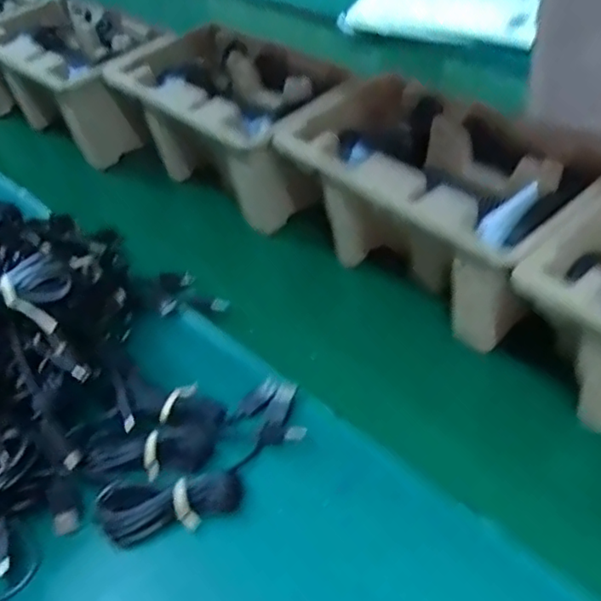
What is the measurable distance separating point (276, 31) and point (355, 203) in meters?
1.08

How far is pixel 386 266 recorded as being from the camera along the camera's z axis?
0.54 meters

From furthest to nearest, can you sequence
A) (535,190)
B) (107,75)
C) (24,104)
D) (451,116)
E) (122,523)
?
(24,104) > (107,75) > (451,116) > (535,190) > (122,523)

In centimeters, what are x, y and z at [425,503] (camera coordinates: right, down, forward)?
(8.2, 13.4, 41.6)

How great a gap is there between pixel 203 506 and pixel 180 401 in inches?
2.97

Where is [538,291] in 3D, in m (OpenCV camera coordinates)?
(0.141, -0.005, 0.373)

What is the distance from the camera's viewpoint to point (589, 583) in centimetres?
41.3

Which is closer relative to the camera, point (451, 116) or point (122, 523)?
point (122, 523)

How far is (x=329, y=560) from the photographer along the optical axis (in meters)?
0.39

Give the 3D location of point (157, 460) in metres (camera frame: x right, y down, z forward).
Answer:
(-0.093, 0.104, 0.410)

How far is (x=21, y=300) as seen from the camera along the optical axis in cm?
39.1

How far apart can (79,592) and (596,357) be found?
33.6 centimetres

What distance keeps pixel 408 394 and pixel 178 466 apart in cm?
19.9

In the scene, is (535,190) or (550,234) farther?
(535,190)

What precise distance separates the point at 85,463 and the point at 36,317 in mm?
98

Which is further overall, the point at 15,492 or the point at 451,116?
the point at 451,116

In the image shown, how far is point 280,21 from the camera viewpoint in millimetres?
1388

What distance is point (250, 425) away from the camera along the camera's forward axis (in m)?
0.43

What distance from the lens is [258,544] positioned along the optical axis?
15.19 inches

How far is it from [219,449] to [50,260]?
0.16m

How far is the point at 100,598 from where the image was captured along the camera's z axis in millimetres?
367

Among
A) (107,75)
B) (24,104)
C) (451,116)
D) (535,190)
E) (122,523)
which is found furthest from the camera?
(24,104)

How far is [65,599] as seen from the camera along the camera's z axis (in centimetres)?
36.8
